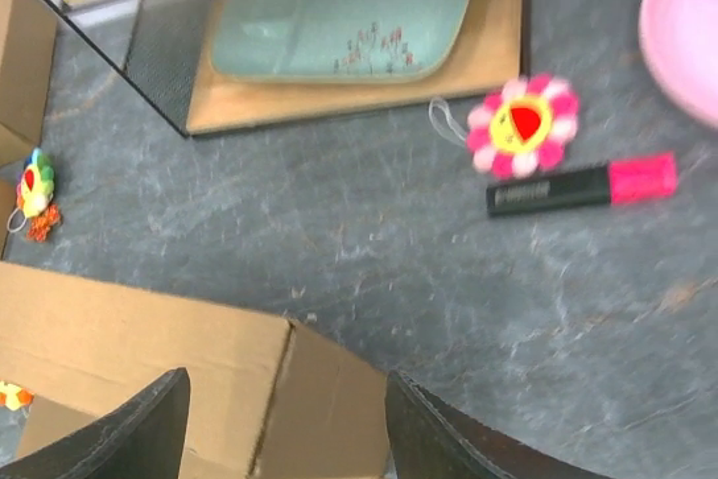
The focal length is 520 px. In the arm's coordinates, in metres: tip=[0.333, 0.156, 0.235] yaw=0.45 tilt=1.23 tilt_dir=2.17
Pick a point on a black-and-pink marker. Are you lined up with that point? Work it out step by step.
Black-and-pink marker: pixel (626, 182)
Where the gripper would land if it went straight down: (421, 441)
Gap right in the image ≈ 0.140 m
Gap up in the image ≈ 0.143 m
Image right, in the arm's axes = (cos(yaw), sin(yaw)) = (cos(0.45), sin(0.45)) = (0.900, 0.435)
Image up, in the arm's axes = (-sin(yaw), cos(yaw)) = (-0.435, 0.900)
Move = gap right × image right + gap up × image up = 0.140 × (0.900, 0.435) + 0.143 × (-0.435, 0.900) = (0.064, 0.190) m
New position = tip + move = (0.333, 0.156) + (0.064, 0.190) = (0.397, 0.346) m
Length of the move = √(0.064² + 0.190²) = 0.200 m
Lined up (within 0.02 m)? 0.200 ≥ 0.02, so no
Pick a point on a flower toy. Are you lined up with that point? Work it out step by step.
Flower toy: pixel (523, 127)
Where the gripper would land if it went straight down: (421, 441)
Gap right in the image ≈ 0.091 m
Gap up in the image ≈ 0.197 m
Image right, in the arm's axes = (cos(yaw), sin(yaw)) = (cos(0.45), sin(0.45)) = (0.900, 0.435)
Image up, in the arm's axes = (-sin(yaw), cos(yaw)) = (-0.435, 0.900)
Move = gap right × image right + gap up × image up = 0.091 × (0.900, 0.435) + 0.197 × (-0.435, 0.900) = (-0.004, 0.217) m
New position = tip + move = (0.333, 0.156) + (-0.004, 0.217) = (0.329, 0.373) m
Length of the move = √((-0.004)² + 0.217²) = 0.217 m
Lined up (within 0.02 m)? 0.217 ≥ 0.02, so no
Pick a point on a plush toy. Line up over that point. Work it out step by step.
Plush toy: pixel (3, 393)
Where the gripper would land if it went straight down: (421, 441)
Gap right in the image ≈ -0.385 m
Gap up in the image ≈ 0.060 m
Image right, in the arm's axes = (cos(yaw), sin(yaw)) = (cos(0.45), sin(0.45)) = (0.900, 0.435)
Image up, in the arm's axes = (-sin(yaw), cos(yaw)) = (-0.435, 0.900)
Move = gap right × image right + gap up × image up = -0.385 × (0.900, 0.435) + 0.060 × (-0.435, 0.900) = (-0.373, -0.113) m
New position = tip + move = (0.333, 0.156) + (-0.373, -0.113) = (-0.040, 0.043) m
Length of the move = √((-0.373)² + (-0.113)²) = 0.390 m
Lined up to begin with (within 0.02 m)? 0.390 ≥ 0.02, so no
